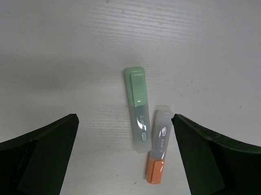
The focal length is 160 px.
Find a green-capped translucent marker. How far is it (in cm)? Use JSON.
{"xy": [138, 110], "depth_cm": 19.7}
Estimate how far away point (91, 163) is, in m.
0.221
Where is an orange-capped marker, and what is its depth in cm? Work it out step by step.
Pixel: (159, 151)
Opposite edges: (153, 183), (164, 107)
Span in pixels = √((164 − 153)² + (183 − 107)²) = 77 px
Real span ≈ 11.6 cm
Distance = focal length × real span / span in pixels = 160 × 11.6 / 77 = 24.1 cm
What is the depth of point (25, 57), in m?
0.165
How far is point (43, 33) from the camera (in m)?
0.162
